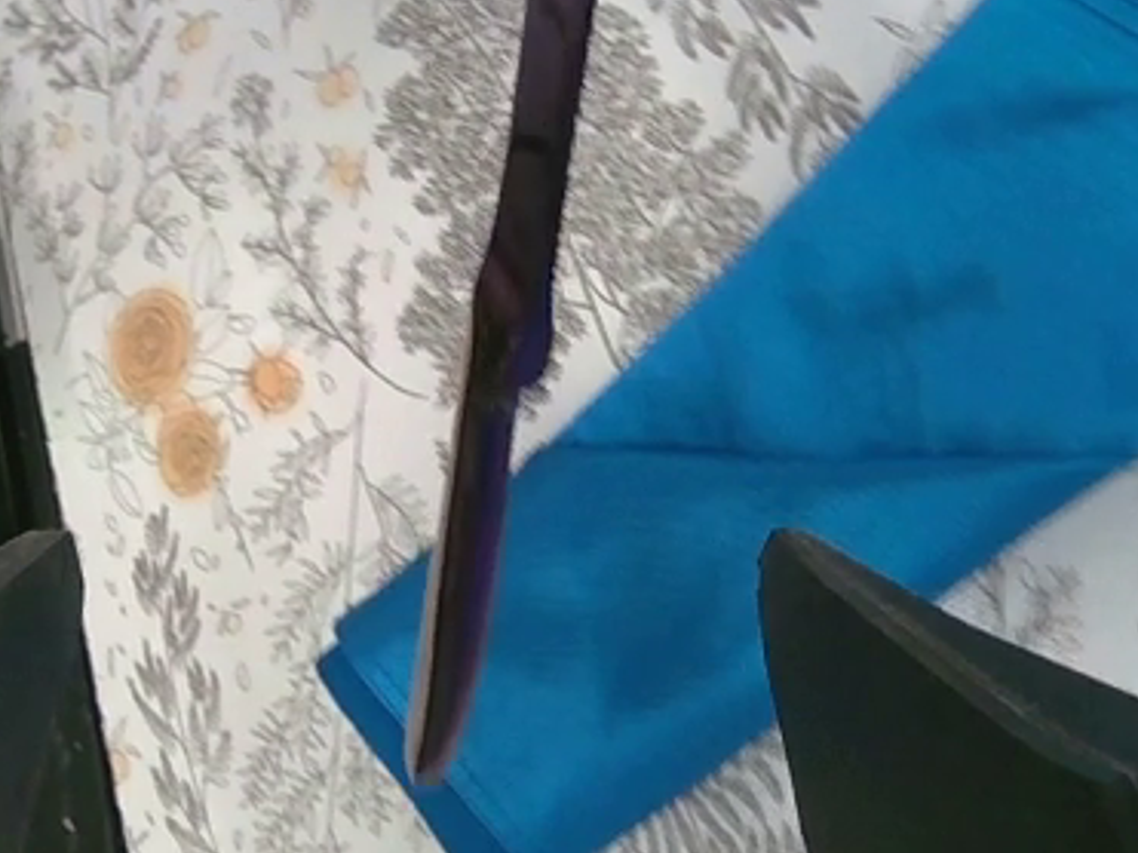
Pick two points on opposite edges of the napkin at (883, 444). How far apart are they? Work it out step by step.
Real size ≈ 8.4 cm
Edges: (718, 280), (992, 553)
Apparent size = √((992 − 718)² + (553 − 280)²) = 387 px
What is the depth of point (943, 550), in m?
0.248
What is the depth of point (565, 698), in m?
0.279
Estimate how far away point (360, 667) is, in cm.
29.5
